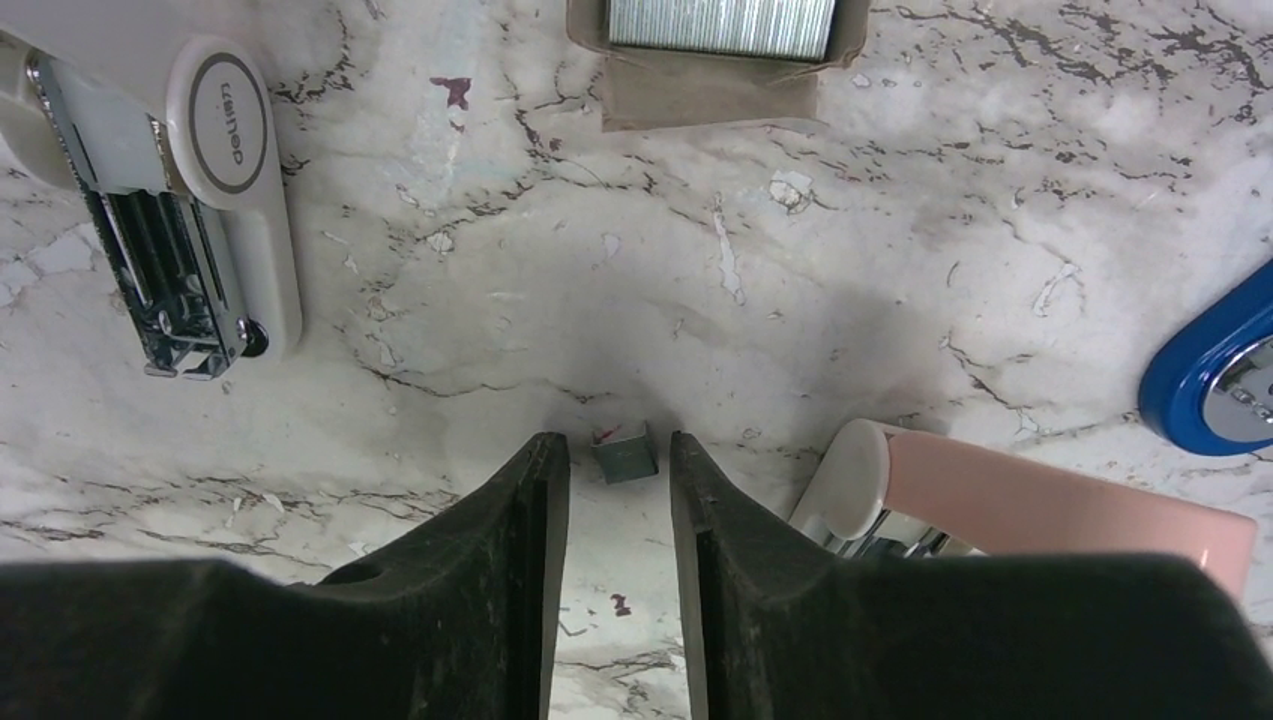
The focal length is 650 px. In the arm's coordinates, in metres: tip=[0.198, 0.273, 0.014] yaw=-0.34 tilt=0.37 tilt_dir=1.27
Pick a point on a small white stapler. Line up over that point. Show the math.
Small white stapler: at (134, 98)
Going straight down, the gripper lands at: (617, 446)
Gap right in the image ≈ -0.060 m
Gap up in the image ≈ 0.080 m
Image right, in the arm's axes = (cos(yaw), sin(yaw)) = (cos(-0.34), sin(-0.34)) = (0.943, -0.333)
Image up, in the arm's axes = (-sin(yaw), cos(yaw)) = (0.333, 0.943)
Move = gap right × image right + gap up × image up = -0.060 × (0.943, -0.333) + 0.080 × (0.333, 0.943) = (-0.030, 0.095) m
Target = tip + move = (0.198, 0.273) + (-0.030, 0.095) = (0.168, 0.368) m
Length of the move = √((-0.030)² + 0.095²) = 0.100 m
Lined up before the move (within 0.02 m)? 0.100 ≥ 0.02, so no
